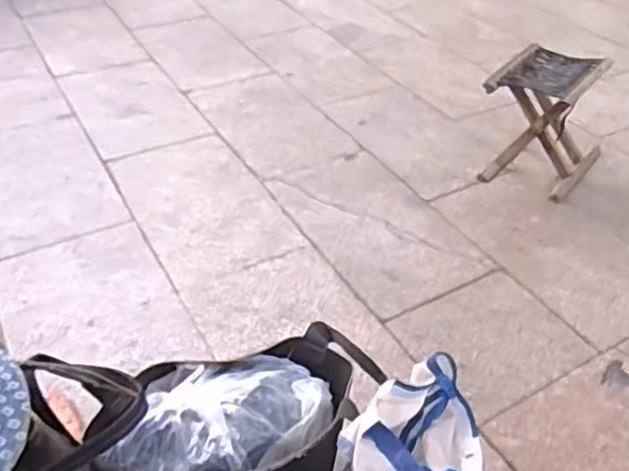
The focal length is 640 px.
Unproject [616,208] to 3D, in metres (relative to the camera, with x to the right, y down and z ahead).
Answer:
(0.678, -0.066, 1.333)

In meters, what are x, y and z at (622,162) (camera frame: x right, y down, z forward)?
(0.743, -0.182, 1.436)

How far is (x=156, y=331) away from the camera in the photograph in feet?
3.965

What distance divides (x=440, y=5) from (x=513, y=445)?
1732 millimetres

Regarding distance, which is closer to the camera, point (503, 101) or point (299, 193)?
point (299, 193)

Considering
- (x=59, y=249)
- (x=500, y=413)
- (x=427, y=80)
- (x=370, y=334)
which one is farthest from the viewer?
(x=427, y=80)

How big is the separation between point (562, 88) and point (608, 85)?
1.864 feet

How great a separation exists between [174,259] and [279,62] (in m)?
0.863

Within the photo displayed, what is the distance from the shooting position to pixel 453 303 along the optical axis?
1.176 m

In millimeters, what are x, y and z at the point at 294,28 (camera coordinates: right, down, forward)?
(-45, -660, 2162)

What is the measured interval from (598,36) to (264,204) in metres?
1.296

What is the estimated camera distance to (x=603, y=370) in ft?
3.295

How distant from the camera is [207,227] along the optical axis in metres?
1.417

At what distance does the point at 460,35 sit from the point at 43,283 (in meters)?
1.388

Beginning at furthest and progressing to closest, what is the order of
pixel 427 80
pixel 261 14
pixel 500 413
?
pixel 261 14 > pixel 427 80 > pixel 500 413

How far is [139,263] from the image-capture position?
1362 mm

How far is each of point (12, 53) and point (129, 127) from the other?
59.4 centimetres

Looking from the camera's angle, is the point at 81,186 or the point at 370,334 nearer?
the point at 370,334

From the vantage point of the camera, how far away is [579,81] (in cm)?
127.7

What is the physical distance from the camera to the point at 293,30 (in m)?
2.153

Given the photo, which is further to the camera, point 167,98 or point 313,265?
point 167,98

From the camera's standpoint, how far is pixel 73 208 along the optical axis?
1.529 meters

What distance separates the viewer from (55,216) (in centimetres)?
151.7
